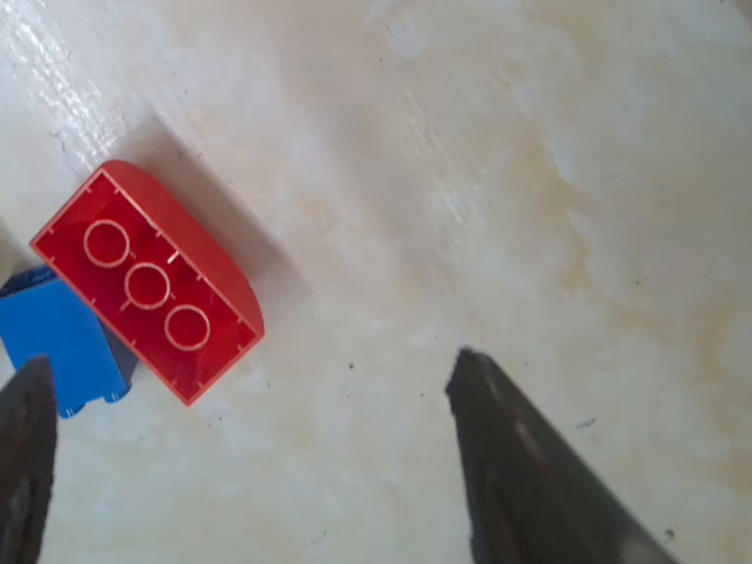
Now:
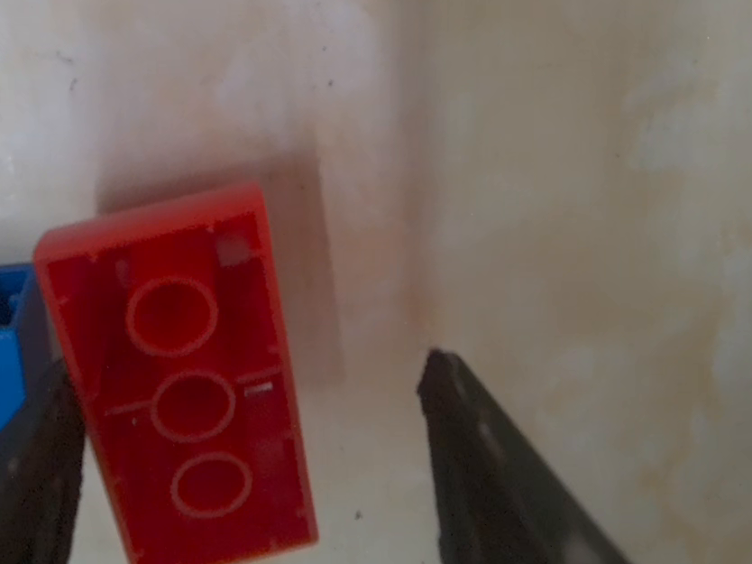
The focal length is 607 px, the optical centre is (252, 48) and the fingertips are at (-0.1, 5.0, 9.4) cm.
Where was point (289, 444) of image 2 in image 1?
[219, 293]
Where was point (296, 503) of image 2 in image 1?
[236, 317]
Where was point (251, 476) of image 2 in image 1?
[205, 315]
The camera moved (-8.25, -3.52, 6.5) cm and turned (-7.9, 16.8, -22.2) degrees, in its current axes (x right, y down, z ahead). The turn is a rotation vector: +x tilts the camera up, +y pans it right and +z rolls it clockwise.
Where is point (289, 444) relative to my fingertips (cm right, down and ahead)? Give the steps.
Same point in image 1: (219, 293)
Lens distortion: small
Corrected for the turn = (219, 293) rotated by (7.9, -16.8, 22.2) degrees = (-38, 151)
Disparity in x = -38 - 289 = -327 px
Pixels from centre = -38 - 252 = -290 px
Depth = (focal length · move right - pixels from centre · move ahead) / disparity = (607 · (-8.25) - (-290) · 6.5) / (-327) = (-5007.75 - (-1885)) / (-327) = -3122.75 / (-327) = 9.5 cm
Right of the camera ≈ 0.6 cm
Down from the camera ≈ 5.9 cm
From the fingertips = (right, down, depth) - fingertips = (0.6, 5.9, 9.5) - (-0.1, 5.0, 9.4) = (0.7, 0.9, 0.1) cm
Between the fingers? yes
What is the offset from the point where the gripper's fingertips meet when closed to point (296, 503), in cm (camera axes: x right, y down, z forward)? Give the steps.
Same point in image 1: (236, 317)
Lens distortion: small
Corrected for the turn = (236, 317) rotated by (7.9, -16.8, 22.2) degrees = (-29, 179)
Disparity in x = -29 - 296 = -325 px
Pixels from centre = -29 - 252 = -281 px
Depth = (focal length · move right - pixels from centre · move ahead) / disparity = (607 · (-8.25) - (-281) · 6.5) / (-325) = (-5007.75 - (-1826.5)) / (-325) = -3181.25 / (-325) = 9.8 cm
Right of the camera ≈ 0.7 cm
Down from the camera ≈ 6.9 cm
From the fingertips = (right, down, depth) - fingertips = (0.7, 6.9, 9.8) - (-0.1, 5.0, 9.4) = (0.8, 1.9, 0.4) cm
Between the fingers? no
